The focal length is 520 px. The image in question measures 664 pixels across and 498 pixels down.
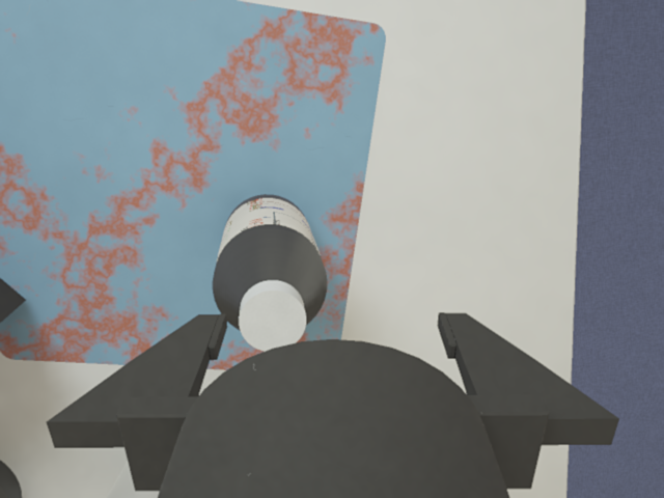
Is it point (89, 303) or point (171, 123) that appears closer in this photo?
point (171, 123)

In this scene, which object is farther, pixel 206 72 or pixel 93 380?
pixel 93 380

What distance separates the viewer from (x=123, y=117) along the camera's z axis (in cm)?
33.9

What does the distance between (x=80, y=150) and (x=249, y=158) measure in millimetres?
110

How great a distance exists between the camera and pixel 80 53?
324 mm

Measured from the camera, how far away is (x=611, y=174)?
1.39 metres

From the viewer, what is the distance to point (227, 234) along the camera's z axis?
0.30 meters

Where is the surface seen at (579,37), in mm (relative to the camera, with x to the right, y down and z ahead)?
(174, -148, 364)

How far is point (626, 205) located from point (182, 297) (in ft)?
4.57

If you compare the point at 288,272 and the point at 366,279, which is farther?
the point at 366,279

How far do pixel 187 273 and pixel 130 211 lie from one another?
0.06 meters

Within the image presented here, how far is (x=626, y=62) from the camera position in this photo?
4.284 ft

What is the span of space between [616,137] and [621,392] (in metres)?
0.79

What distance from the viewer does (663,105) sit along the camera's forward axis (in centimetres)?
135.1

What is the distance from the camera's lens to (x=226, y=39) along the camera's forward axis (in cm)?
33.4

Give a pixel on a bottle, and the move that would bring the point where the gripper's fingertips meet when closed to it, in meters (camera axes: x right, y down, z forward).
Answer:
[269,272], offset (-0.030, -0.010, 0.091)

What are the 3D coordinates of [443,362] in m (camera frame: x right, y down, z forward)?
(0.091, 0.093, 0.425)

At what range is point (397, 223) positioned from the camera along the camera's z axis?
385 mm
